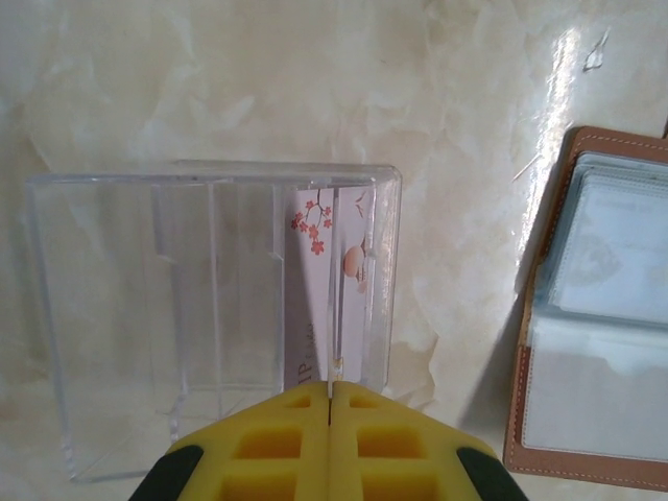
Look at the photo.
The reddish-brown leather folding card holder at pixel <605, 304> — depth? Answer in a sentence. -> In this image, the depth of the reddish-brown leather folding card holder at pixel <605, 304> is roughly 18.0 cm.
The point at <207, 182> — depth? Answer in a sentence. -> In this image, the depth of the point at <207, 182> is roughly 17.5 cm.
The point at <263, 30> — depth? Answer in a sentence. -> In this image, the depth of the point at <263, 30> is roughly 16.1 cm.
